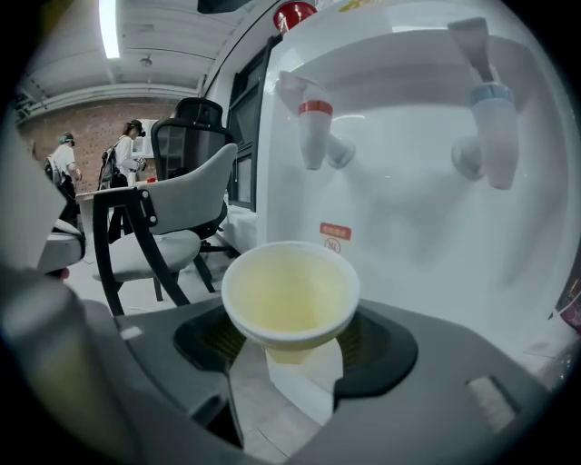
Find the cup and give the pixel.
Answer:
(290, 300)

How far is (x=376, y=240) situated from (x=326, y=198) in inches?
2.40

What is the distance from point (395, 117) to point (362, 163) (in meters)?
0.050

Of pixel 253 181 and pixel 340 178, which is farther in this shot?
pixel 253 181

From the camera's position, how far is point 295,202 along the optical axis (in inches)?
5.92

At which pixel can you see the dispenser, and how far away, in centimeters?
[408,217], 9.0 centimeters

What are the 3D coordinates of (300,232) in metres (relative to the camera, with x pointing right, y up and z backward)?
(0.008, -0.004, -0.154)

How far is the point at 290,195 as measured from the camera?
0.150 m

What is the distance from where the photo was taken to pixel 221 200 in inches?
16.05

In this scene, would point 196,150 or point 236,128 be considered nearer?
point 236,128

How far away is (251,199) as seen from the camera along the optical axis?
1.335 meters

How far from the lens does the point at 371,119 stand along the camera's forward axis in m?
0.091

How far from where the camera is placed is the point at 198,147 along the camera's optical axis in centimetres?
208.9

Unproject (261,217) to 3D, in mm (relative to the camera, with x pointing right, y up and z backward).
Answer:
(-37, 13, -160)

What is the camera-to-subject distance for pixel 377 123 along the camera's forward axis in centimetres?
9.0

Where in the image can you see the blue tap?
[489, 136]

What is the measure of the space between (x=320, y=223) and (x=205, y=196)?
13.28 inches

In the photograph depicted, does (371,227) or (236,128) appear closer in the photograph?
(371,227)

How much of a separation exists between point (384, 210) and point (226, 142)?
953 mm

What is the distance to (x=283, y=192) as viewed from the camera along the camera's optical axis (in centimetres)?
14.9

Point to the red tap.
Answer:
[312,131]
